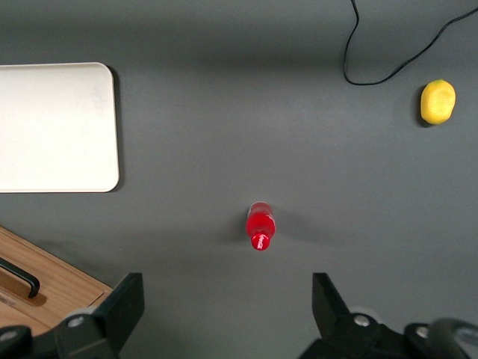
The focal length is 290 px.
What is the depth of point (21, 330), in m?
0.094
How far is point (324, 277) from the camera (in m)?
0.131
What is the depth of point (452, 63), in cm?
55.7
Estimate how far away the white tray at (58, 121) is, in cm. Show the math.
True size: about 26.9 cm
Edge pixels: (59, 64), (59, 191)
Size in pixels = 191 - 64 = 127 px
Distance = focal length * true size / size in pixels = 290 * 26.9 / 127 = 61.4 cm
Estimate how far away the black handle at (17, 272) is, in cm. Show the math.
True size: about 8.3 cm
Edge pixels: (7, 261), (37, 293)
Size in pixels = sqrt((37 - 7)^2 + (293 - 261)^2) = 44 px
Distance = focal length * true size / size in pixels = 290 * 8.3 / 44 = 54.7 cm
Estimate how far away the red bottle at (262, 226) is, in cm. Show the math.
True size: about 4.8 cm
Edge pixels: (246, 226), (275, 226)
Size in pixels = 275 - 246 = 29 px
Distance = focal length * true size / size in pixels = 290 * 4.8 / 29 = 48.0 cm
